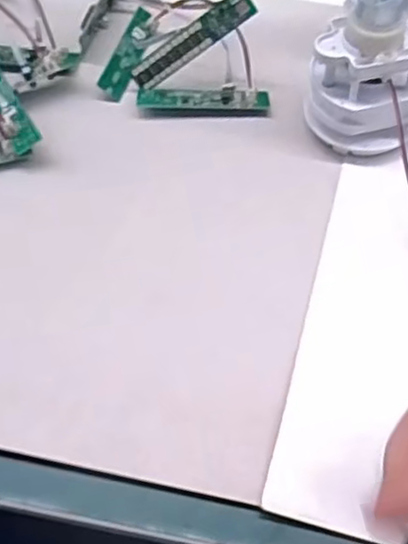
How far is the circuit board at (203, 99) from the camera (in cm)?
39.6
